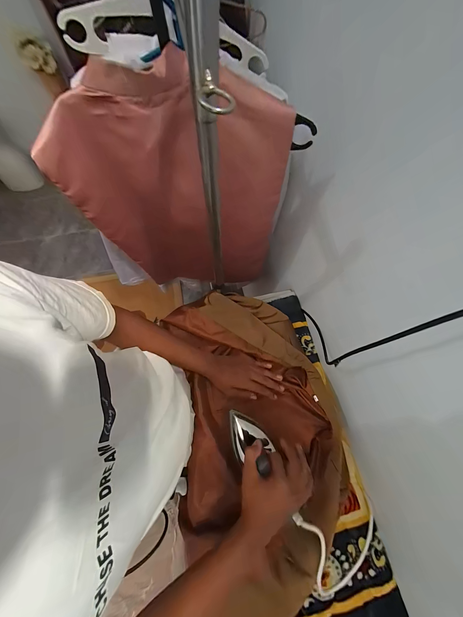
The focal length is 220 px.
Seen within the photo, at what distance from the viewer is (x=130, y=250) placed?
657 millimetres

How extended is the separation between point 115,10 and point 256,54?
281mm

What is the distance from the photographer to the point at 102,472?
0.210 meters

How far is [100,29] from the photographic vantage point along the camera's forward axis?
463mm

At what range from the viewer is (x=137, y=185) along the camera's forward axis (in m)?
0.470

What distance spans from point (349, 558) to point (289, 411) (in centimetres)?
31.5

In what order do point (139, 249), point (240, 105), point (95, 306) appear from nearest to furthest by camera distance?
point (240, 105)
point (95, 306)
point (139, 249)

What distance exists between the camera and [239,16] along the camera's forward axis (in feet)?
1.811

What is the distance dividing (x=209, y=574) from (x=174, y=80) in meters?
0.712

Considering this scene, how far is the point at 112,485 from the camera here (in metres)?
0.223

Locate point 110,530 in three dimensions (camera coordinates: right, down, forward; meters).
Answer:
(-0.115, 0.212, 0.209)

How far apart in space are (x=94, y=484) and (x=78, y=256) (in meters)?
2.357

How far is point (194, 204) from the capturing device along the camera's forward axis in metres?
0.523

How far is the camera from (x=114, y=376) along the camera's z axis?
29.7 cm

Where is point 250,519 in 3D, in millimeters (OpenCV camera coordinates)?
(32, 348, 361)

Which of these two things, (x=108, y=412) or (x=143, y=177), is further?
(x=143, y=177)

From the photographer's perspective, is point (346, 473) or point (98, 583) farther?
point (346, 473)

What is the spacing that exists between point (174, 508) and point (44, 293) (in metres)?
1.018

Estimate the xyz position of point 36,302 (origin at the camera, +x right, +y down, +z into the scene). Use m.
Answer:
(-0.228, -0.007, 0.256)

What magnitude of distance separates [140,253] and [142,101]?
1.333 ft

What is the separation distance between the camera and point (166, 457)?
0.315 meters

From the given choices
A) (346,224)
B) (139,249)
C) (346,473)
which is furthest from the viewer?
(346,224)
